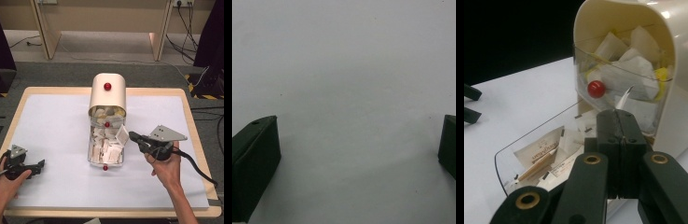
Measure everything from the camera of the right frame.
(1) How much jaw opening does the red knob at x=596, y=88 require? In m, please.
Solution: around 0.017 m
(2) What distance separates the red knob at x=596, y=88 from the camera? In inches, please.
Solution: around 7.4 in
